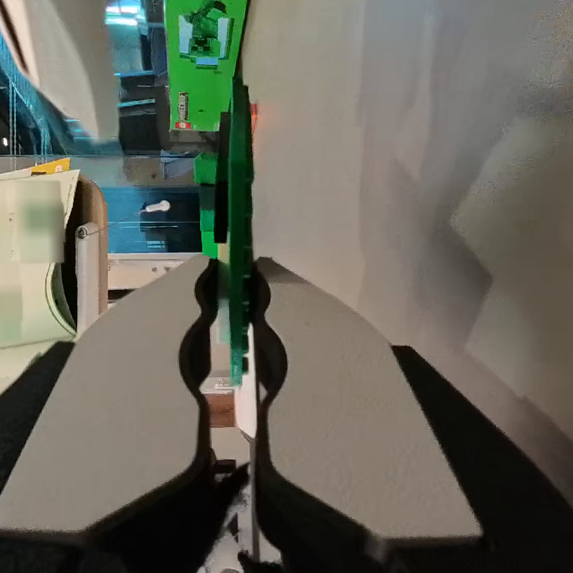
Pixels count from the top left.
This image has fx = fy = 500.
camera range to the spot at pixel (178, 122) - 65.1 cm
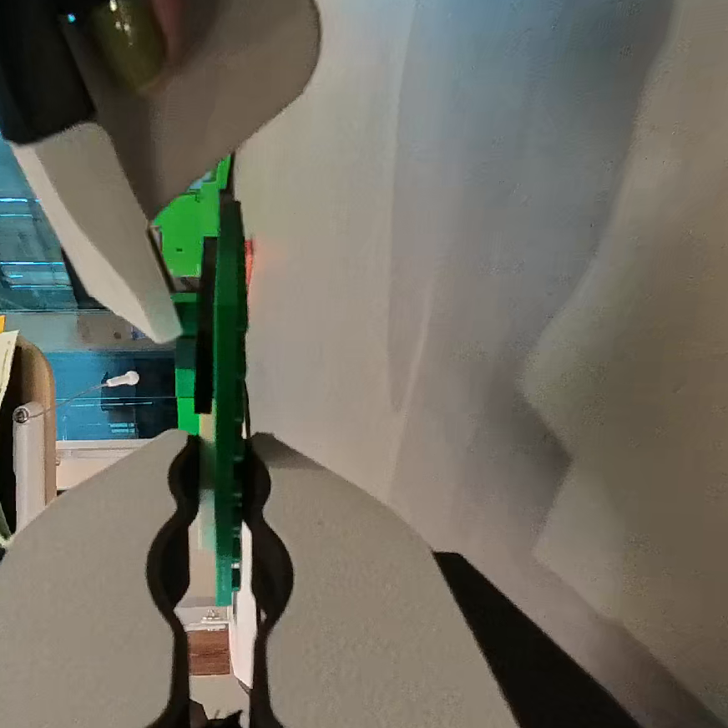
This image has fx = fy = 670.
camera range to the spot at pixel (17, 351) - 49.2 cm
